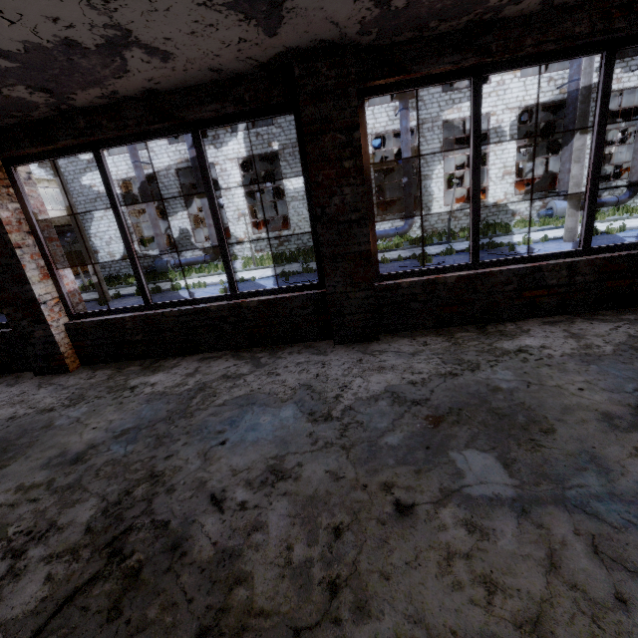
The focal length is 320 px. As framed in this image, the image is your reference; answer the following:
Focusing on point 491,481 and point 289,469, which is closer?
point 491,481

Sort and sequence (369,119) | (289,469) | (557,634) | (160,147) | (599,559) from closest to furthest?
1. (557,634)
2. (599,559)
3. (289,469)
4. (369,119)
5. (160,147)

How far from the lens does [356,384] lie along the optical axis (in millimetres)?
3252

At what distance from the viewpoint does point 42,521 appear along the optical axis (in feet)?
7.17

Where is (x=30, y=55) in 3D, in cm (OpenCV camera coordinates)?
(-230, -210, 254)

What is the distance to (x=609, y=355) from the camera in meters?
3.07

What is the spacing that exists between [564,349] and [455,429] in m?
1.80

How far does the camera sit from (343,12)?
262cm

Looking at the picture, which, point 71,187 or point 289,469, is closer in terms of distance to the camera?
point 289,469

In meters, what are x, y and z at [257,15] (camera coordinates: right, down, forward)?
(-0.48, -2.36, 2.48)

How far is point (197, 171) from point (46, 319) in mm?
19577

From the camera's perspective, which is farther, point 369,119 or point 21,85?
point 369,119

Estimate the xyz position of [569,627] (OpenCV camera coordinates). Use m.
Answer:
(1.01, 1.25, 1.29)

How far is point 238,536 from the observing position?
73.7 inches

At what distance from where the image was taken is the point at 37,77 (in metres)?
2.87

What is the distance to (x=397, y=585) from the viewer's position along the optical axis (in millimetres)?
1519

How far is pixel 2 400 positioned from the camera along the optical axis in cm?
414

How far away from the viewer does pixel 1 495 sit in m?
2.48

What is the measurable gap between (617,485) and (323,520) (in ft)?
5.57

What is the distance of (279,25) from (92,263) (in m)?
17.0

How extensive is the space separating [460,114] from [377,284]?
2152cm

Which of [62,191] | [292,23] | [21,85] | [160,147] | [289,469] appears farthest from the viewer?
[160,147]

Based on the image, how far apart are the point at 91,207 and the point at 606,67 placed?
94.5 feet
